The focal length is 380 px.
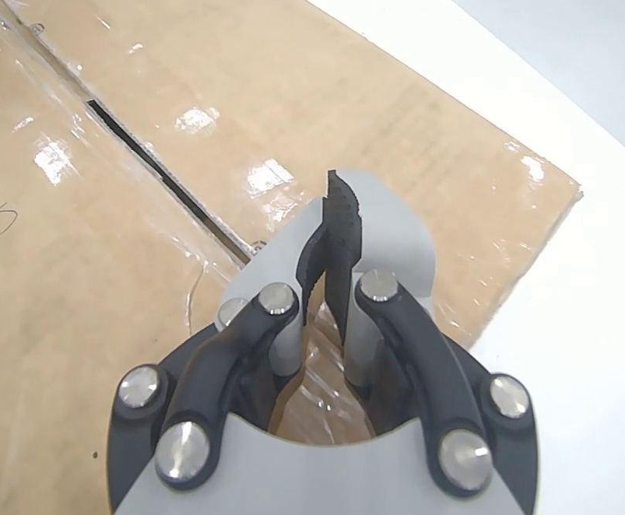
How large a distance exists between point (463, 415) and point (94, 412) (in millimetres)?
110

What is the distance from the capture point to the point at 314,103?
0.16 meters

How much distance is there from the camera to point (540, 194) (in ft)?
0.48

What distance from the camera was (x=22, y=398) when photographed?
0.404 ft

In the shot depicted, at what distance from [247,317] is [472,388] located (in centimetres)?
4.8

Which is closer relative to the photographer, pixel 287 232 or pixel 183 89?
pixel 287 232

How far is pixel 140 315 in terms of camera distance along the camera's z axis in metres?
0.13

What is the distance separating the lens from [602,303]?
30.1 centimetres

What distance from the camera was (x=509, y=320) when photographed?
296 mm

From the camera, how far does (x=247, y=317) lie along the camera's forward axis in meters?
0.08

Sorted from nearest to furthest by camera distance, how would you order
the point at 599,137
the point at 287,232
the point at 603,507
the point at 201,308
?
the point at 287,232, the point at 201,308, the point at 603,507, the point at 599,137

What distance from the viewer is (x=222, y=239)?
14.1cm

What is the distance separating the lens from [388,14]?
1.360ft

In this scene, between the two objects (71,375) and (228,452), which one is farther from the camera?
(71,375)

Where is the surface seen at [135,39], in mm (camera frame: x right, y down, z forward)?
(-90, -107, 173)

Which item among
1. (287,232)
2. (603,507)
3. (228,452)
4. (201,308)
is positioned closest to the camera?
(228,452)

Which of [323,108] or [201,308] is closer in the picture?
[201,308]

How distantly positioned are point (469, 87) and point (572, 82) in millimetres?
1200

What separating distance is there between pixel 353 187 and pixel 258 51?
110 mm

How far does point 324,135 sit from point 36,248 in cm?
11.6

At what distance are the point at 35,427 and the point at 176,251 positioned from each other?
0.217 feet

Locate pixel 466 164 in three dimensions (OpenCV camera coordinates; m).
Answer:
(0.064, -0.038, 0.151)

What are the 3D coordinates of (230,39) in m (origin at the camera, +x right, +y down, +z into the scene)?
(-0.043, -0.108, 0.175)
